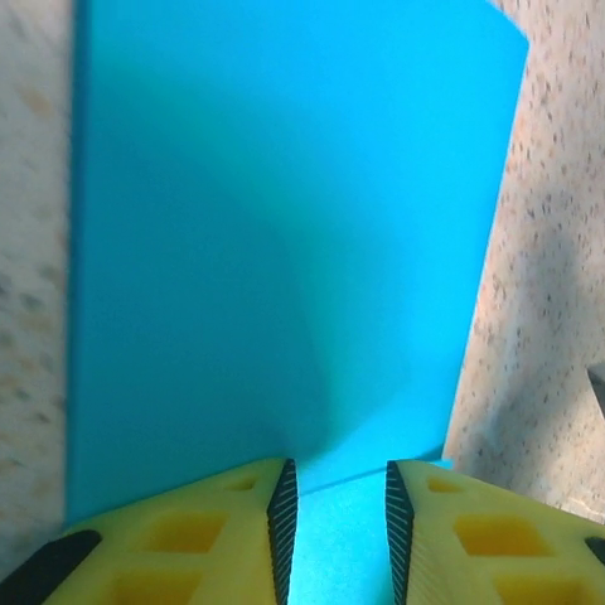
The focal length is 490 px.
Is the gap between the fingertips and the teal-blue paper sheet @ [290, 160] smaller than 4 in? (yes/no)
Yes.
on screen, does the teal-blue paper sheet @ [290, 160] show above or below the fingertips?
Above.
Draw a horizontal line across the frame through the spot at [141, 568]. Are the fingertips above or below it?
Above.
